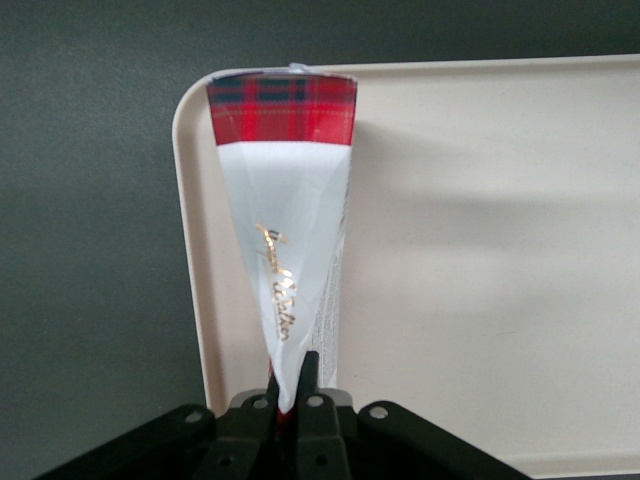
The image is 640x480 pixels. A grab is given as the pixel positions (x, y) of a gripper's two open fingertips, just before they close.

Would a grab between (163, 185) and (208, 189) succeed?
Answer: Yes

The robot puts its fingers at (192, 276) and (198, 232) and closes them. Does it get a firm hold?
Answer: No

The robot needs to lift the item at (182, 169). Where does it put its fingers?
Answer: [[172, 254], [218, 255]]

